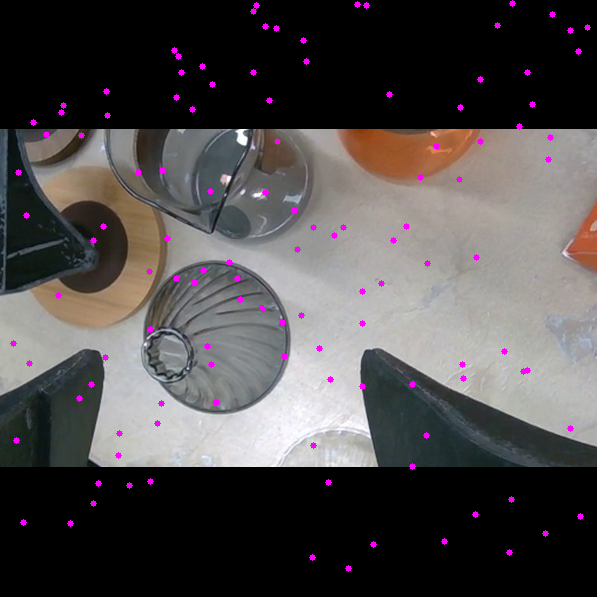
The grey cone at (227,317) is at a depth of 34.7cm.
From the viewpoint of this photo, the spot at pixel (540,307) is 32.0cm away.
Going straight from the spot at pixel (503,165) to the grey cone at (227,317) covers 19.9cm.
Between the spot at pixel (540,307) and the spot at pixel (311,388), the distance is 15.0cm.
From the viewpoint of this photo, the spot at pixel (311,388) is 34.4cm away.
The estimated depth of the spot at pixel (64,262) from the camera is 30.6cm.
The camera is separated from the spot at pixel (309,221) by 33.9cm.
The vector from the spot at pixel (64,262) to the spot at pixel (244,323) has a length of 12.6cm.
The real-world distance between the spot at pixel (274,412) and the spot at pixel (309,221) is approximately 13.4cm.
